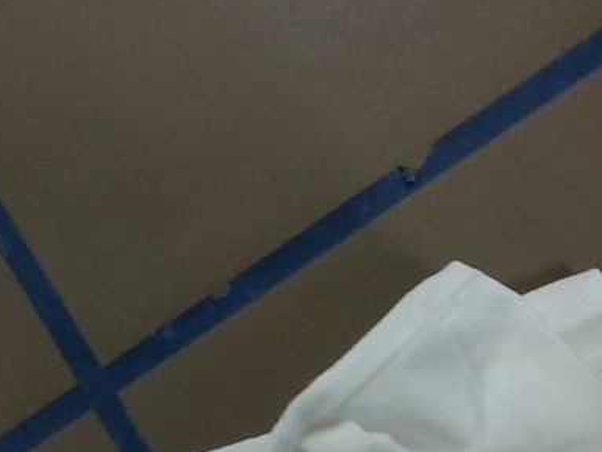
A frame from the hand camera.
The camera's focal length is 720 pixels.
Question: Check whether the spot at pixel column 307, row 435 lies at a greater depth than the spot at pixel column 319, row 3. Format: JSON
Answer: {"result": false}

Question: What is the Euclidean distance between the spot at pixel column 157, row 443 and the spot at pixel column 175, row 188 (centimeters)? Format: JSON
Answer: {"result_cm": 8.6}

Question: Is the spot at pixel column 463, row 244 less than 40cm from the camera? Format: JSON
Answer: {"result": true}

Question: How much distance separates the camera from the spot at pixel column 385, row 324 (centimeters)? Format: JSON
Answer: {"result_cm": 21.7}

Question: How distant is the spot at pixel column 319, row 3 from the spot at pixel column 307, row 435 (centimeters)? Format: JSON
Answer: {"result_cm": 14.2}

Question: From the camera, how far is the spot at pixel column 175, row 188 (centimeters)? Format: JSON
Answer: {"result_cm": 24.6}

